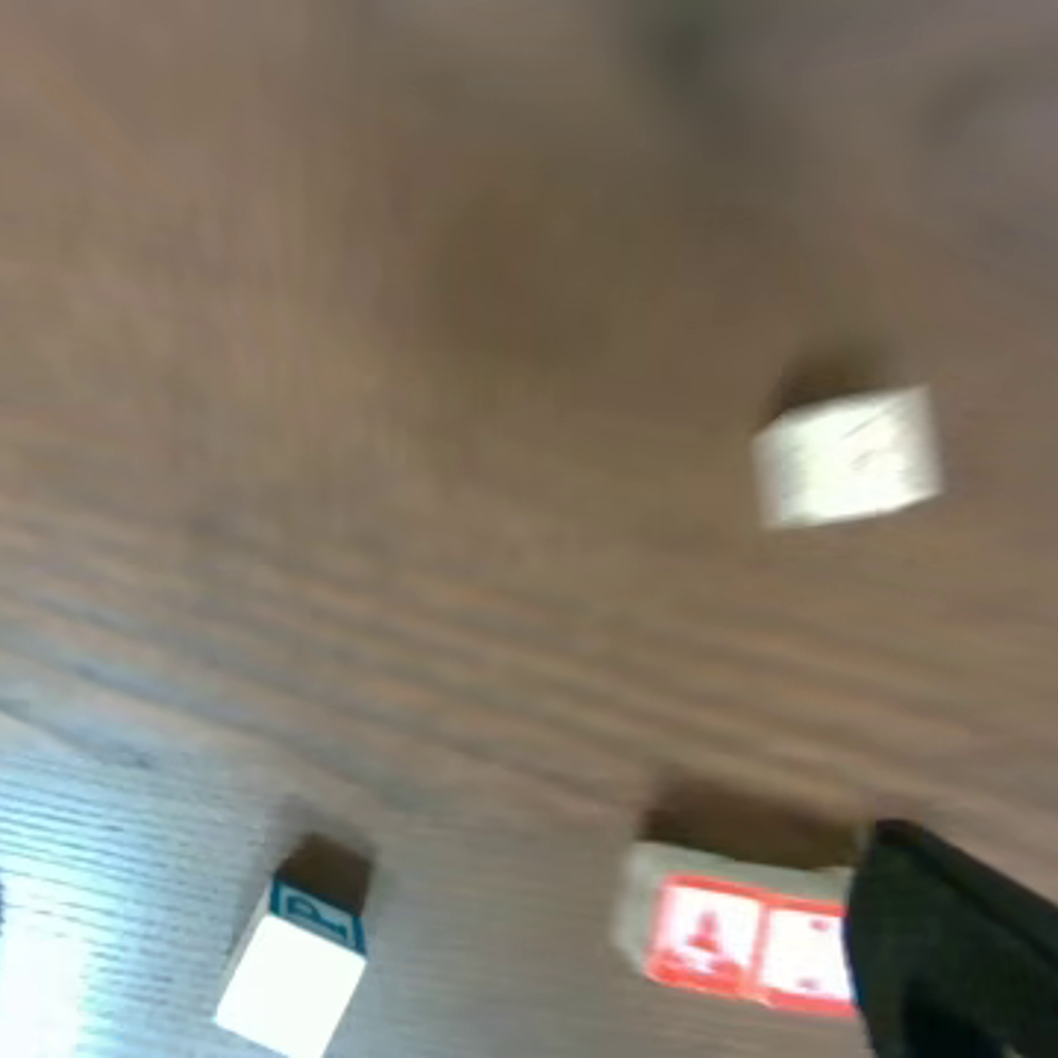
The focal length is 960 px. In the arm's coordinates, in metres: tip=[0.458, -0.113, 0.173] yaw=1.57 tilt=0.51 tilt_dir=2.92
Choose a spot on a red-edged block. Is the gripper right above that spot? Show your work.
Red-edged block: pixel (747, 941)
Going straight down, the gripper lands at: (329, 666)
Offset right in the picture ≈ 0.115 m
Offset up in the picture ≈ -0.073 m
Picture right, in the arm's axes = (cos(yaw), sin(yaw)) = (cos(1.57), sin(1.57)) = (0.001, 1.000)
Picture up, in the arm's axes = (-sin(yaw), cos(yaw)) = (-1.000, 0.001)
Move = offset right * picture right + offset up * picture up = 0.115 * (0.001, 1.000) + (-0.073) * (-1.000, 0.001) = (0.073, 0.115) m
Target = tip + move = (0.458, -0.113) + (0.073, 0.115) = (0.531, 0.002) m
Length of the move = sqrt(0.073^2 + 0.115^2) = 0.136 m
Lined up (within 0.02 m)? 0.136 >= 0.02, so no
